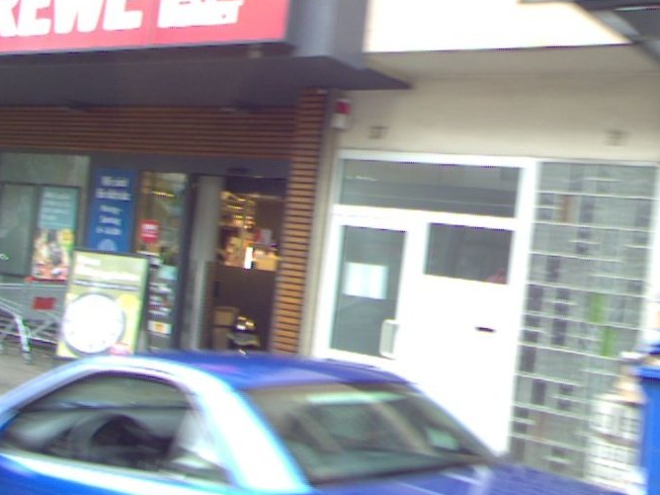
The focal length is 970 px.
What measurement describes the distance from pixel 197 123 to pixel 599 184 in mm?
5605

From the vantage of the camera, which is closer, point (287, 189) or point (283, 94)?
point (283, 94)

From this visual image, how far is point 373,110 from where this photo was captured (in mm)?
9387

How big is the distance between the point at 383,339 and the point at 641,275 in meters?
3.48

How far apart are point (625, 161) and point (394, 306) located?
3484 mm

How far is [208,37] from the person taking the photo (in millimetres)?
8826

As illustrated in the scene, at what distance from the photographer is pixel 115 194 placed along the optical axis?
12933 millimetres

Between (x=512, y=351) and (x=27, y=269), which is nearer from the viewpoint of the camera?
(x=512, y=351)

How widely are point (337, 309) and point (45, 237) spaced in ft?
18.6

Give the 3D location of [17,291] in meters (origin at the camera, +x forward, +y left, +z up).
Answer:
(13.30, 3.89, -0.57)

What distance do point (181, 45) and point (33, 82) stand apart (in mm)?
3775

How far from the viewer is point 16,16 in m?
10.9

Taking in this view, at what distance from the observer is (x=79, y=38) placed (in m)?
10.1

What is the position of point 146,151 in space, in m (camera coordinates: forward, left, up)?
(12.51, 2.15, 1.10)

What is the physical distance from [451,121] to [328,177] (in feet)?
4.58

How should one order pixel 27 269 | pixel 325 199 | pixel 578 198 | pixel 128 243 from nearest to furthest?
pixel 578 198
pixel 325 199
pixel 128 243
pixel 27 269

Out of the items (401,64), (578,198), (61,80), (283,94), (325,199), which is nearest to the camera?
(578,198)

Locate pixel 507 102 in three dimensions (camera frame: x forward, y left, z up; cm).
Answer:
(840, -155, 121)

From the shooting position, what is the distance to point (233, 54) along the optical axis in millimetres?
8843

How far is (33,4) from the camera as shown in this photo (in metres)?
10.7

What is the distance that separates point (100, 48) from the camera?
386 inches

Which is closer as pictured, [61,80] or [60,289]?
[61,80]

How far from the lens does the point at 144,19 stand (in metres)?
9.52
